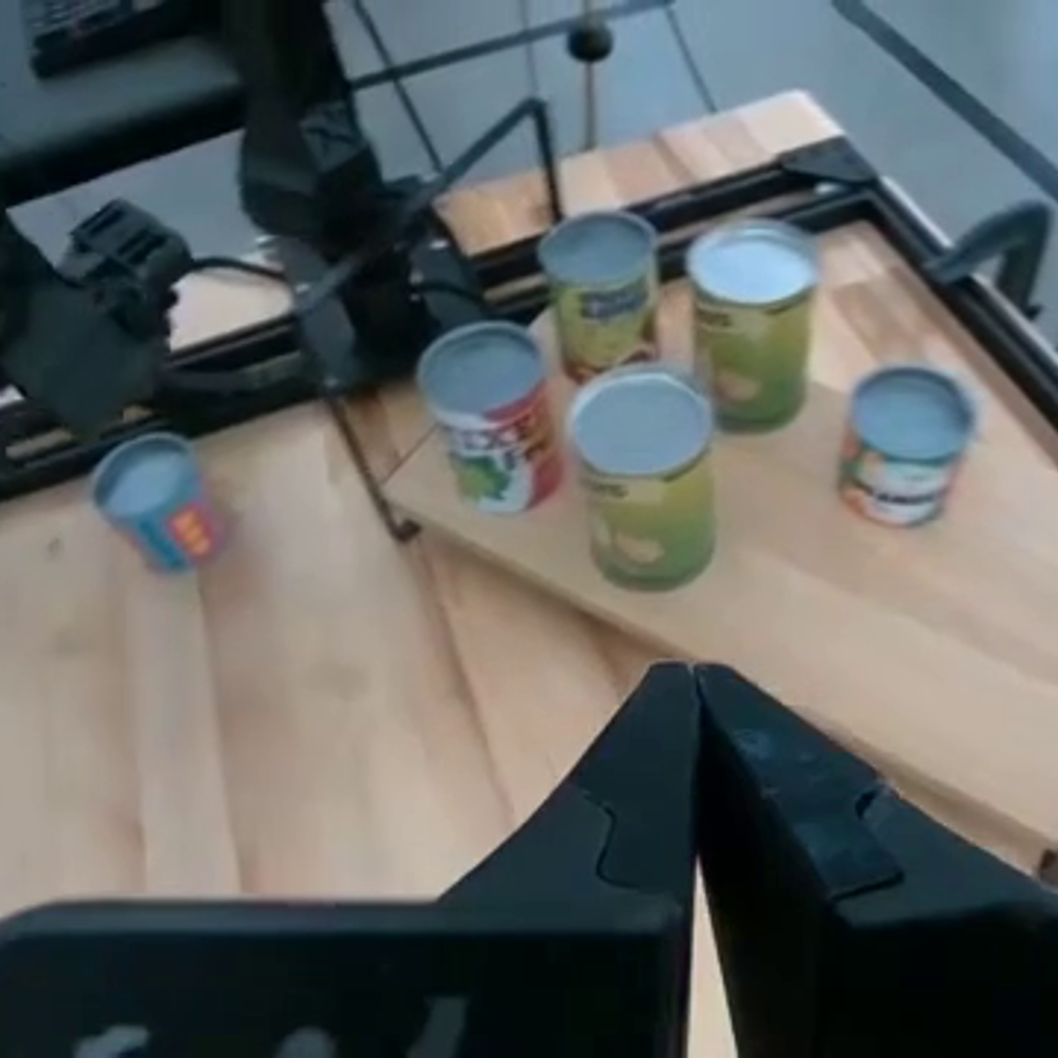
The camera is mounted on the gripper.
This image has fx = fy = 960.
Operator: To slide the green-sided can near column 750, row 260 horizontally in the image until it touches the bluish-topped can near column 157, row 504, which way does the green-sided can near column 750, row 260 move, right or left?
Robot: Left.
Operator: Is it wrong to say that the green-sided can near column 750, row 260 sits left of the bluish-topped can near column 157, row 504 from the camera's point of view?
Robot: Yes.
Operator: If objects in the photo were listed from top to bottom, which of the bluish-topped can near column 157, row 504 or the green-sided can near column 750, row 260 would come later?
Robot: The bluish-topped can.
